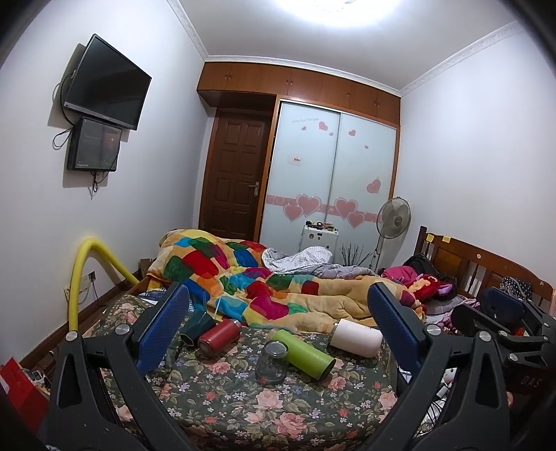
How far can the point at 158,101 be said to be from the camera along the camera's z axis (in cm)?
142.1

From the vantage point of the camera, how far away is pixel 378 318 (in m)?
0.093

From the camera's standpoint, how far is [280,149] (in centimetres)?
227.3

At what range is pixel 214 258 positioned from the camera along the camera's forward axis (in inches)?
39.75

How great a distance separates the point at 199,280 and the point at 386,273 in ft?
4.498

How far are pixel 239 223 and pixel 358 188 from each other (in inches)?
66.07

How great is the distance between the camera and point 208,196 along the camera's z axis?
2.943m

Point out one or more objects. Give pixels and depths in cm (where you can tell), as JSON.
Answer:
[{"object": "white bottle", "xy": [354, 337], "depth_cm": 46.5}, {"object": "floral bedcover", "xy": [243, 409]}, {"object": "dark green cup", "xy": [197, 326], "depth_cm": 44.9}, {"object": "yellow foam-covered rail", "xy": [76, 277]}, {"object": "patchwork quilt", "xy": [250, 278], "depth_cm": 103.8}, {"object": "clear glass cup", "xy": [272, 361]}]

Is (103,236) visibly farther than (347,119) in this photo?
No

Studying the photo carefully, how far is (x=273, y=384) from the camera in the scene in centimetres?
36.9

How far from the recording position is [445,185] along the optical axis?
1366 mm

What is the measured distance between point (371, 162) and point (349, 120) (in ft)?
1.846

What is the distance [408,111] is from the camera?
192.8cm

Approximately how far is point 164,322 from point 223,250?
1105 millimetres

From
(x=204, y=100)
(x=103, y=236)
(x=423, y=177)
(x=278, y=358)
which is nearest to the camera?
(x=278, y=358)

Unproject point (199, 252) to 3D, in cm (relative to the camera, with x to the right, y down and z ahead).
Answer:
(-38.0, 13.9, 97.2)

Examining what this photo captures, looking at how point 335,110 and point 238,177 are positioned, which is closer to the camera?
point 335,110

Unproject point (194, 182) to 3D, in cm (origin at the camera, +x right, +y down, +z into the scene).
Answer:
(-117.0, -57.8, 279.5)
